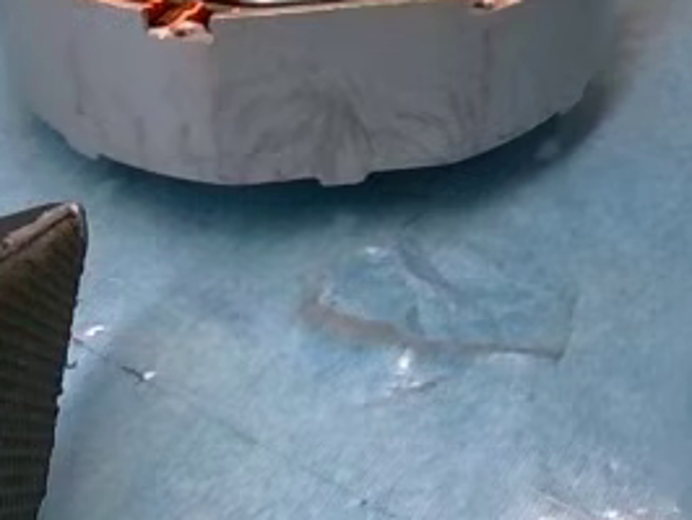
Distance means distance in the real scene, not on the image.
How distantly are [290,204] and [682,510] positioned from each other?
0.062 meters

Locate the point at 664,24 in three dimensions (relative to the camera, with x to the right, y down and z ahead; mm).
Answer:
(54, -40, 171)

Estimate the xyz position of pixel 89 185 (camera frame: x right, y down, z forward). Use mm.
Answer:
(-36, -10, 142)

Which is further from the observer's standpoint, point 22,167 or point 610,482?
point 22,167

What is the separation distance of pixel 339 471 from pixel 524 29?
0.182 feet

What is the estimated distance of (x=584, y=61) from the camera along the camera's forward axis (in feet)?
0.441

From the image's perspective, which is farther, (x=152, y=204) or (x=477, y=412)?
(x=152, y=204)

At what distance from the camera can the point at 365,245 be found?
132 millimetres

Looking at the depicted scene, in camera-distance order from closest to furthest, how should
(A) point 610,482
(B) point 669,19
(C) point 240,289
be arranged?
1. (A) point 610,482
2. (C) point 240,289
3. (B) point 669,19

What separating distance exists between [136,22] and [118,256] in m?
0.033

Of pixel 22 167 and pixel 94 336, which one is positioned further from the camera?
pixel 22 167

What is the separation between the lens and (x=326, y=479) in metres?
0.107

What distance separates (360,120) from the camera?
121 mm

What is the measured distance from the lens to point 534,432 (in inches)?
4.39

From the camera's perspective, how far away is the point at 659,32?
0.558ft

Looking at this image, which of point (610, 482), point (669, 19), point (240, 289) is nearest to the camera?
point (610, 482)

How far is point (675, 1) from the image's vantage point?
6.97 inches

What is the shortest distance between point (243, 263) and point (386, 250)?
18mm

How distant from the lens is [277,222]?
0.136 meters

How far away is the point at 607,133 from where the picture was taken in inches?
5.89

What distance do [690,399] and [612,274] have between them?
0.020m

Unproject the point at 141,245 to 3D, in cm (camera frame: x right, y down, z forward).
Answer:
(-2.6, -0.2, 13.3)

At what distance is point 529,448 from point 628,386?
0.014 metres
